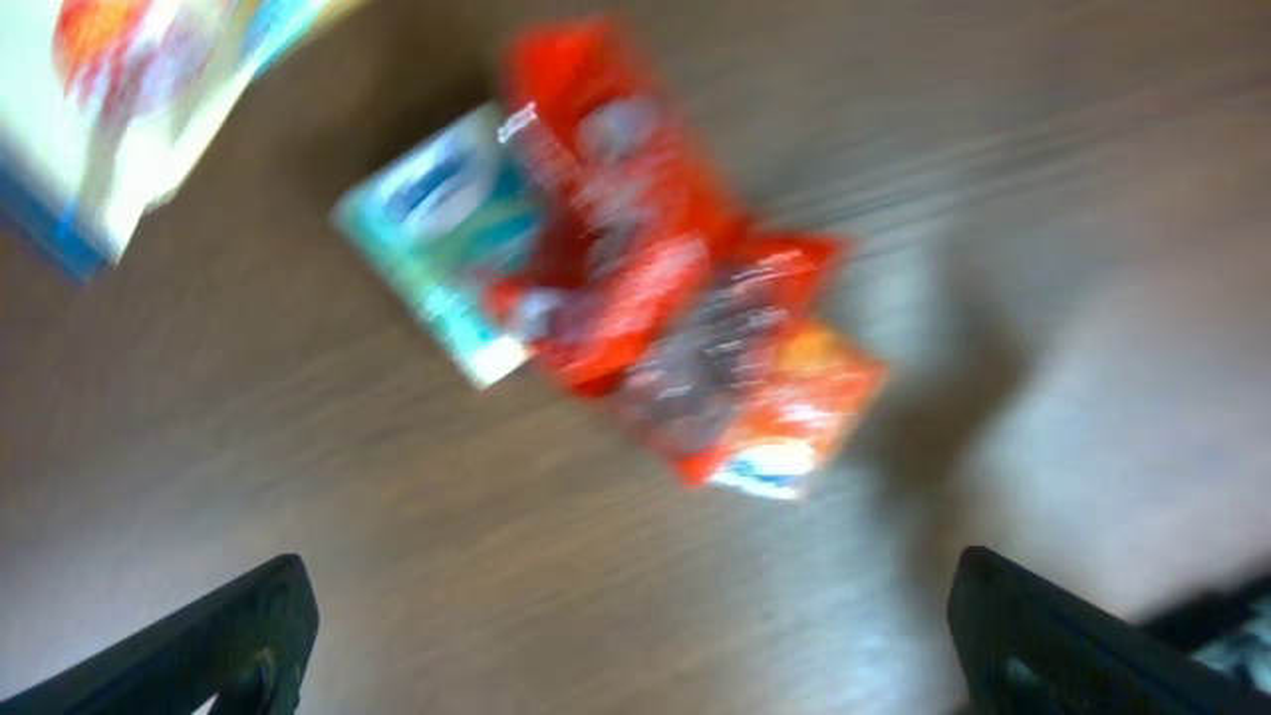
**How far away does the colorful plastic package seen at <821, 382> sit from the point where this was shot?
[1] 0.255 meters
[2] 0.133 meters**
1

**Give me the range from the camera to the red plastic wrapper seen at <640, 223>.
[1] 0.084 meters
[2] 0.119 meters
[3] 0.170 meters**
3

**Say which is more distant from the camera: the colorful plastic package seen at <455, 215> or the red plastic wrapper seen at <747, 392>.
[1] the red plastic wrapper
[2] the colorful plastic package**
1

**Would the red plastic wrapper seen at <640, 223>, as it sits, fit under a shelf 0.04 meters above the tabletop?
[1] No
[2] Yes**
1

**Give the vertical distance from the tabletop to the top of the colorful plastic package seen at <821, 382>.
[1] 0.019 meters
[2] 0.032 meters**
2

